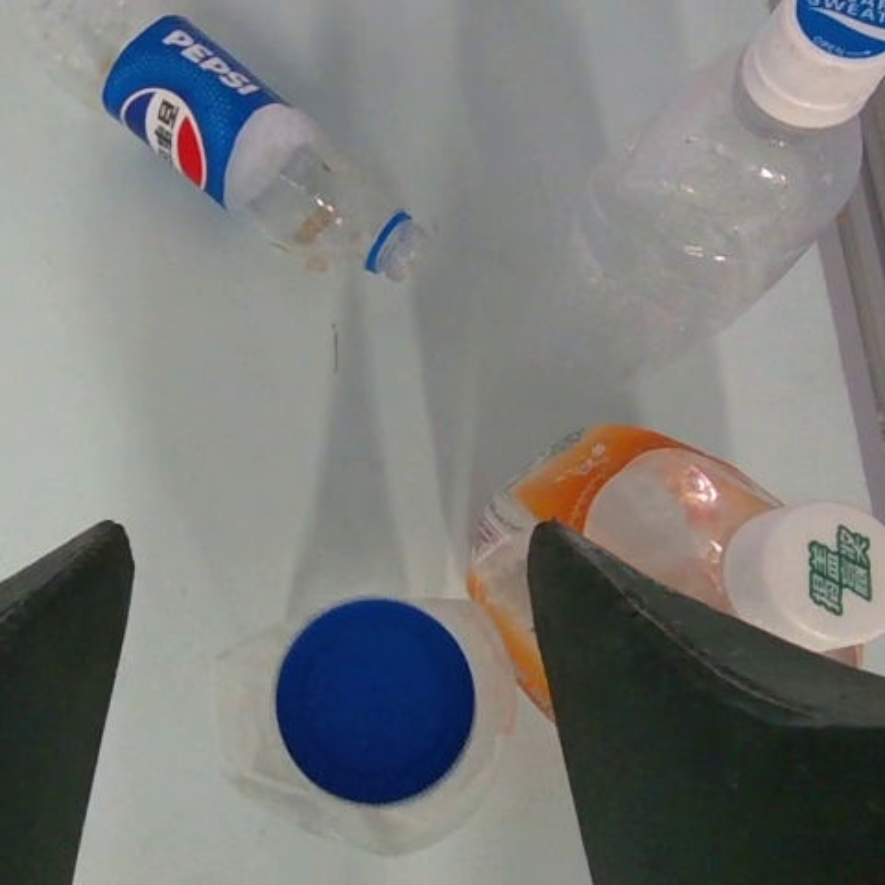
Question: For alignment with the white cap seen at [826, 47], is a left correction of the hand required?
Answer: no

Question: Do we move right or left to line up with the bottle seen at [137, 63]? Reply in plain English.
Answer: Hmm, left.

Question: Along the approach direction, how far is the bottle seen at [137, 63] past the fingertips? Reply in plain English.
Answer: The bottle seen at [137, 63]: 28.9 cm.

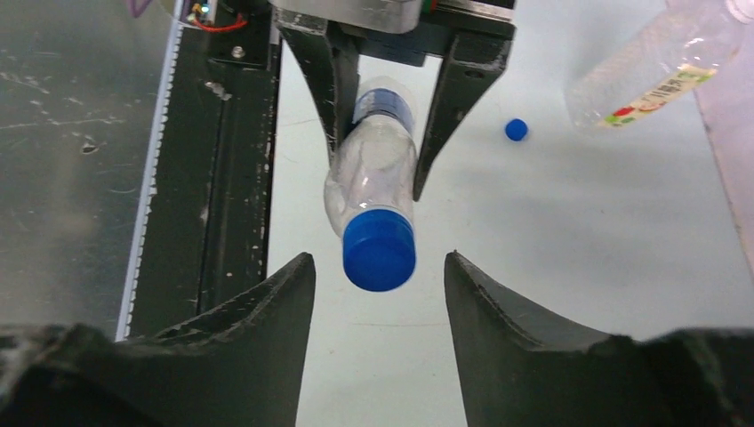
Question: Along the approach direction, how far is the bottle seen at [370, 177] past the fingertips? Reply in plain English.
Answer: The bottle seen at [370, 177]: 4.3 cm.

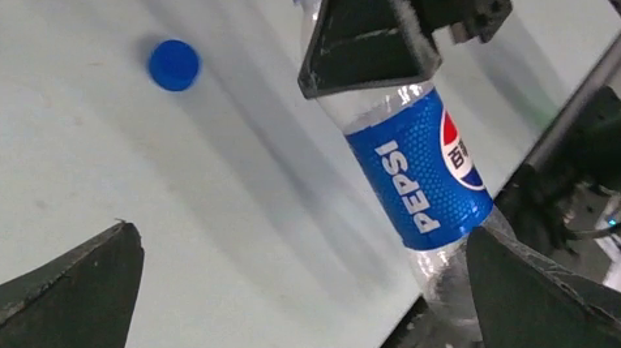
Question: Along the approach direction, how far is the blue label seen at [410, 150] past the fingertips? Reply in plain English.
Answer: The blue label seen at [410, 150]: 10.7 cm.

